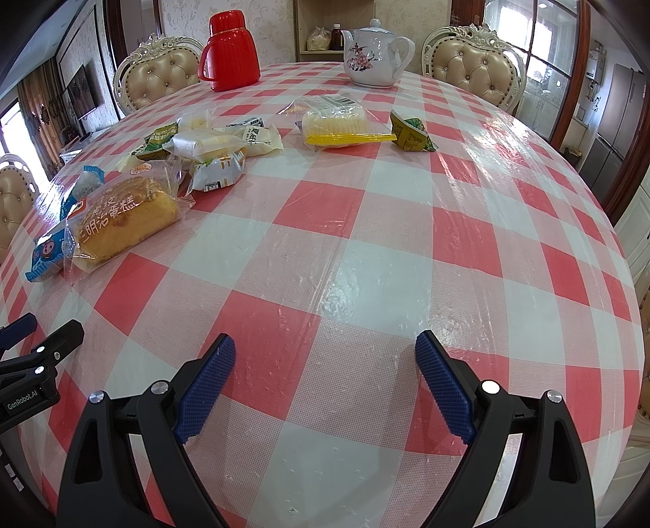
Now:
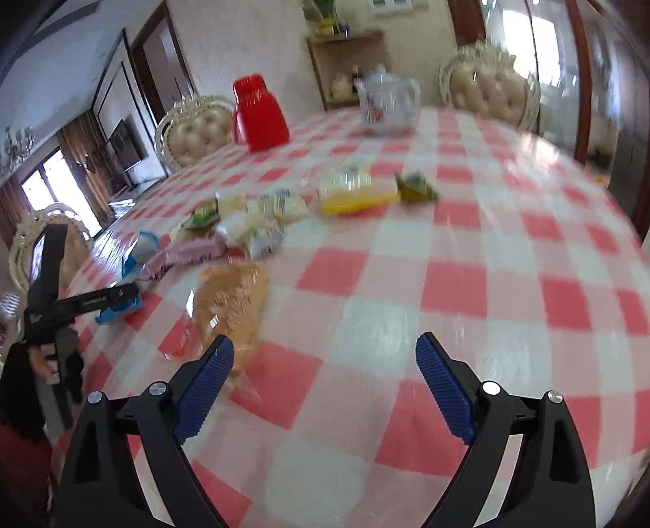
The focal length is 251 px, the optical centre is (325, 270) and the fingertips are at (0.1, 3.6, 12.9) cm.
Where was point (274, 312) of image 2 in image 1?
[246, 253]
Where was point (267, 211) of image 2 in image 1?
[236, 137]
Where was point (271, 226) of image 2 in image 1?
[234, 158]
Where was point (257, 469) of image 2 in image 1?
[247, 454]
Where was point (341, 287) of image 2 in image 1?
[333, 225]
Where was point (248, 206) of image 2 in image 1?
[213, 128]
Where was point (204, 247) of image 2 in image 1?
[159, 170]
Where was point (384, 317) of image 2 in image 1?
[387, 264]
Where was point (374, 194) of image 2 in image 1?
[367, 129]
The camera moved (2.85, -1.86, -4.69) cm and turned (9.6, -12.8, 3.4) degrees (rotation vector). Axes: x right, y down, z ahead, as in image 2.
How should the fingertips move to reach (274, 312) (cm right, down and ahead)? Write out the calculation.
In image 1: (246, 253)
Lens distortion: small
With the camera's turn undone = (246, 253) rotated by (-9.6, 12.8, -3.4) degrees = (305, 298)
Parallax in x = 305 - 274 = 31 px
Pixels from centre = 305 - 325 = -20 px
Depth = (focal length × move right - pixels from centre × move ahead) / parallax = (251 × 2.85 - (-20) × (-4.69)) / 31 = (715.35 - 93.8) / 31 = 621.55 / 31 = 20.0 cm
Right of the camera ≈ -4.2 cm
Down from the camera ≈ 3.5 cm
Offset = (right, down, depth) - fingertips = (-4.2, 3.5, 20.0) - (0.1, 3.6, 12.9) = (-4.3, -0.1, 7.1) cm
Between the fingers? no
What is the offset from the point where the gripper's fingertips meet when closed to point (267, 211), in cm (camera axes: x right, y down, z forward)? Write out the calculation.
In image 1: (236, 137)
Lens distortion: too large to triangulate
Depth ≈ 30.8 cm
Right of the camera ≈ -7.4 cm
Down from the camera ≈ -7.5 cm
Offset = (right, down, depth) - fingertips = (-7.4, -7.5, 30.8) - (0.1, 3.6, 12.9) = (-7.5, -11.1, 17.9) cm
Between the fingers? no
